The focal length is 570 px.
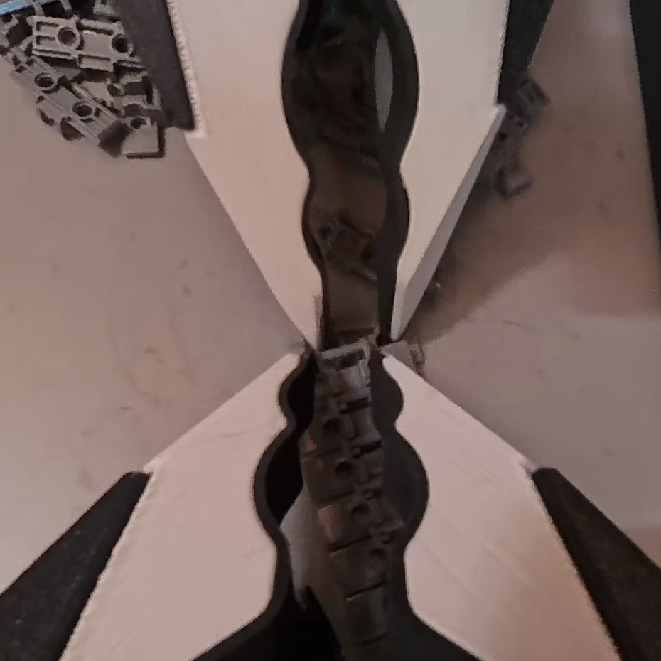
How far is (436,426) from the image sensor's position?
10.4 cm

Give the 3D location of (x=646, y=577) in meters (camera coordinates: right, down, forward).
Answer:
(0.042, 0.033, 0.070)

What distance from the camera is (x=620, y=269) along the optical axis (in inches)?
7.43

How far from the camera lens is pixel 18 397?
0.16 meters

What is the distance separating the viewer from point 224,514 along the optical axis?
3.26 inches

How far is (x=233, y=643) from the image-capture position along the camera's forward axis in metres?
0.06

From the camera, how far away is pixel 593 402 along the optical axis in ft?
0.55

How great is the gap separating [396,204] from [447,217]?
13 millimetres

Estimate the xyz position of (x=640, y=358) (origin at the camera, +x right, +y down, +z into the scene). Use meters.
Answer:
(0.097, 0.011, 0.175)

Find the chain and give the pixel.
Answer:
(352, 476)

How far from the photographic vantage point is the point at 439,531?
0.259 feet

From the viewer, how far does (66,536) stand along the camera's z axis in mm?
80
